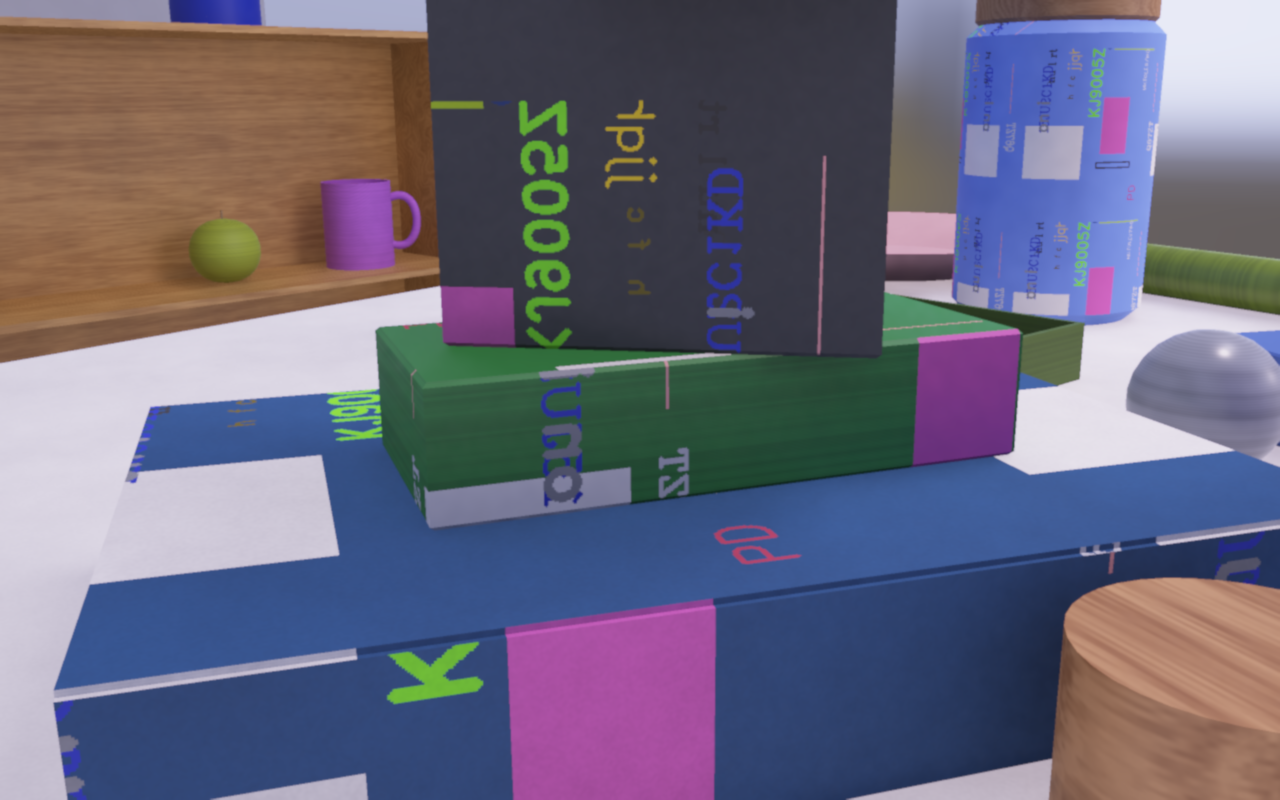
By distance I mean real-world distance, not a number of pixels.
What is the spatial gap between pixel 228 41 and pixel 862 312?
4.727 feet

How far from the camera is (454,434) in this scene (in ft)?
0.61

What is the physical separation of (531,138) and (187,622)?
0.09 meters

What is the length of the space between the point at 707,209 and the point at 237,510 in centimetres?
9.3

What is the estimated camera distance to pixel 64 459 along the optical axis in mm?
345

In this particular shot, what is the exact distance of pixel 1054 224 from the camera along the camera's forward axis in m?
0.51

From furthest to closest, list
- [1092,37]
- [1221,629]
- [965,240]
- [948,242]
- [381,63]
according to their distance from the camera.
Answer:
[381,63] → [948,242] → [965,240] → [1092,37] → [1221,629]

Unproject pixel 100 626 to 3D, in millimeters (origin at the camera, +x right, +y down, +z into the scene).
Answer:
(-71, 30, 155)

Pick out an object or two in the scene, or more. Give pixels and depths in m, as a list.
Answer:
- box (683, 416): 0.198 m
- jar (1058, 156): 0.502 m

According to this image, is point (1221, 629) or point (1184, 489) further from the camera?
point (1184, 489)

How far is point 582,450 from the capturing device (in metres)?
0.19

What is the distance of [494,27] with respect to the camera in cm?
19.2

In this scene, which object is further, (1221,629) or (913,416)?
(913,416)

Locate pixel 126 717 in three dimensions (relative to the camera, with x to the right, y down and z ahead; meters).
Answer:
(-0.061, 0.038, 0.141)

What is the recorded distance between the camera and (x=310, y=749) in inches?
5.86

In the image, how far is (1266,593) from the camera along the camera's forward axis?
0.553 feet

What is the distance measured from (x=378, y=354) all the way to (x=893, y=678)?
4.43 inches

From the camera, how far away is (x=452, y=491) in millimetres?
187
